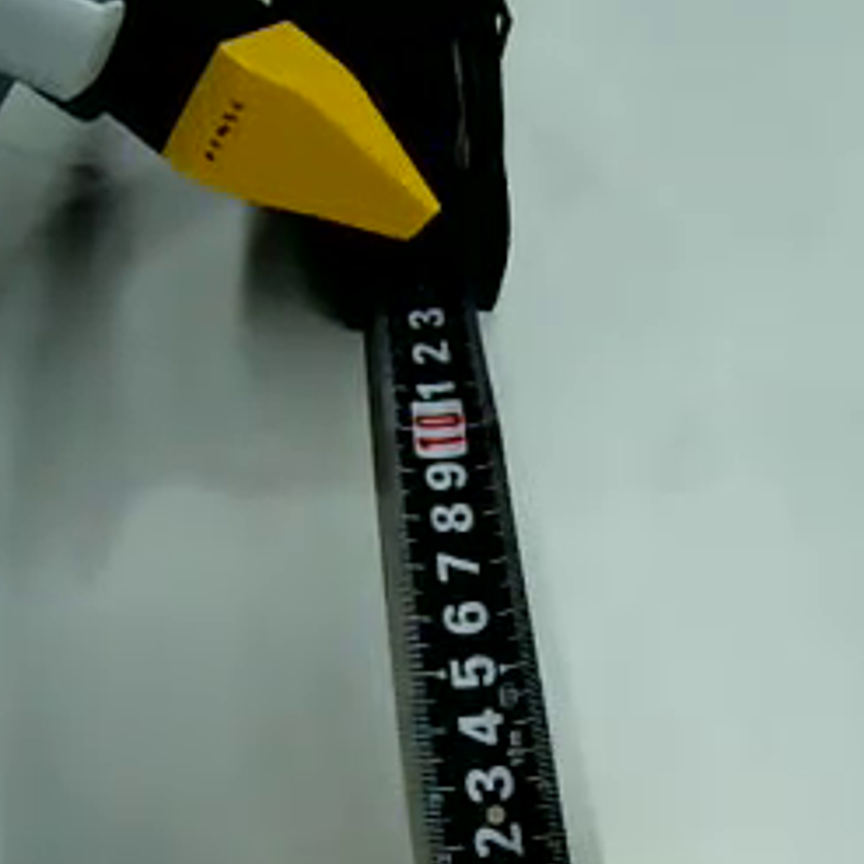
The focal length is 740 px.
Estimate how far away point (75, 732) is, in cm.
13.7
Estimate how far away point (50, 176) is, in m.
0.202
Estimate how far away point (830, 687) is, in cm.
13.9
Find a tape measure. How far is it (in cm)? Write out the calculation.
Pixel: (473, 701)
Edge pixels: (397, 643), (528, 621)
Size in pixels = √((528 - 397)² + (643 - 621)²) = 133 px
True size ≈ 2.3 cm
Depth = focal length · true size / size in pixels = 740 · 2.3 / 133 = 12.8 cm
